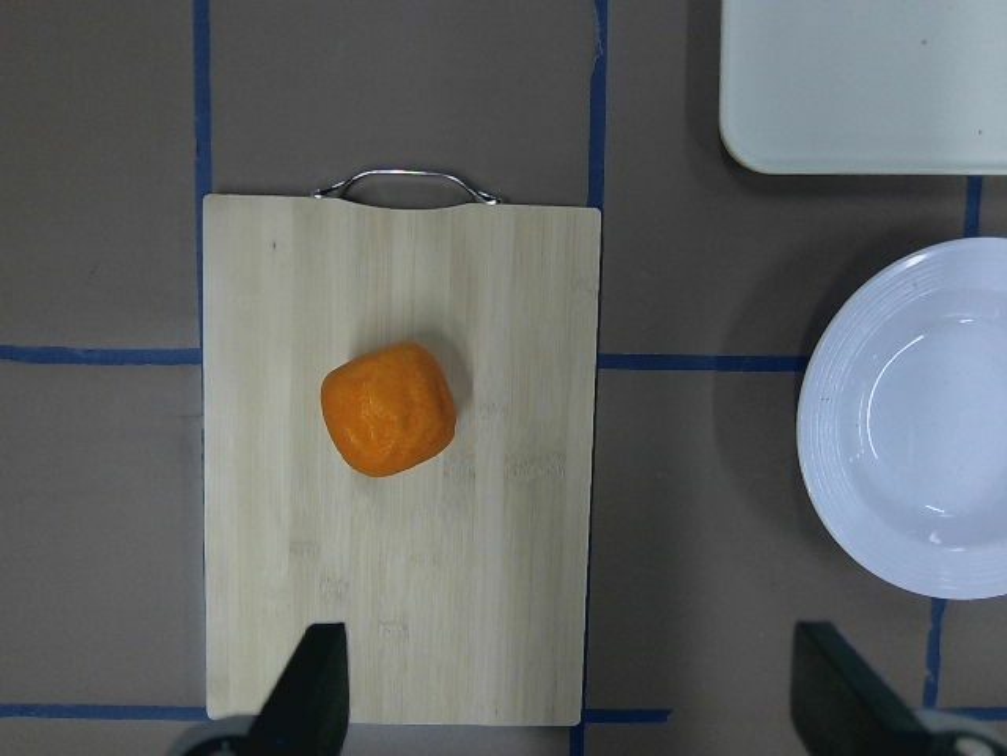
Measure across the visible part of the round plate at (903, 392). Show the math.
Real size ≈ 19.9 cm
Edges: (902, 260), (902, 586)
Size in the image = 586 - 260 = 326 px
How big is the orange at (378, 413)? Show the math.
Real size ≈ 7.0 cm
Edges: (328, 432), (448, 389)
Size in the image = √((448 - 328)² + (432 - 389)²) = 127 px
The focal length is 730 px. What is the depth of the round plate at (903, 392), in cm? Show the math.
Depth = focal length × real size / size in the image = 730 × 19.9 / 326 = 44.6 cm
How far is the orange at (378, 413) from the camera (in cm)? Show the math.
Depth = focal length × real size / size in the image = 730 × 7.0 / 127 = 40.2 cm
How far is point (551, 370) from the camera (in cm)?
46.1
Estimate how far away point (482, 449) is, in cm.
46.3
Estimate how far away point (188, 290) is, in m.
0.46
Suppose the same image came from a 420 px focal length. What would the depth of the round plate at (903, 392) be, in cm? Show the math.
Depth = focal length × real size / size in the image = 420 × 19.9 / 326 = 25.6 cm
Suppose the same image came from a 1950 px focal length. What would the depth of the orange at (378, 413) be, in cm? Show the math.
Depth = focal length × real size / size in the image = 1950 × 7.0 / 127 = 107.5 cm
